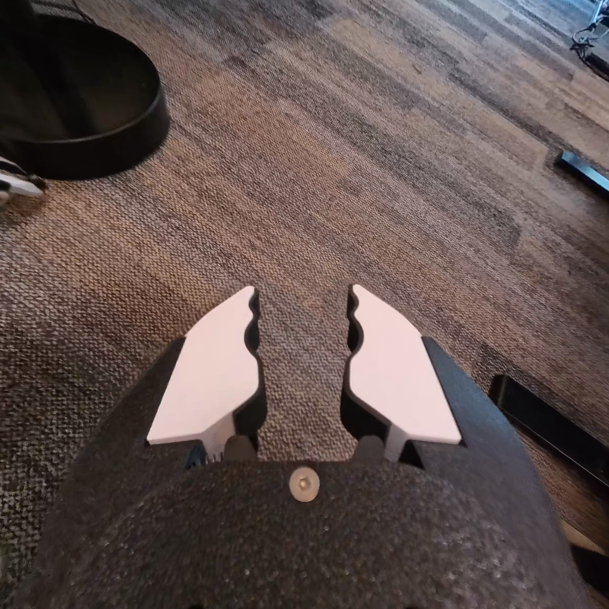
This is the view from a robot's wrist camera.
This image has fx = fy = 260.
Which of these is closer to the viewer: pixel [114, 278] or pixel [400, 284]? Reply in plain English.
The nearer to the camera, of pixel [114, 278] and pixel [400, 284], is pixel [114, 278].
Along the viewing direction, how far away is pixel [327, 536]? Reply in plain English.
Pixel [327, 536] lies at roughly 4.3 centimeters from the camera.
Could you tell me how far apart pixel [276, 601] and pixel [327, 536] really are? Reply in plain English.
Taking depth into account, pixel [276, 601] and pixel [327, 536] are 1.1 centimeters apart.
what is distance of pixel [494, 52] to the camera
Reply in plain English.
From where the picture was taken, pixel [494, 52] is about 125.4 centimeters away.
Say the depth of pixel [192, 273]. Reply in plain English.
The depth of pixel [192, 273] is 48.2 centimeters.
Pixel [471, 46] further away than pixel [276, 601]? Return a boolean.
true
Report the point-to-point distance between pixel [494, 52] and pixel [192, 273]. Reply in plain English.
The estimated distance from pixel [192, 273] to pixel [494, 52] is 181.4 centimeters.
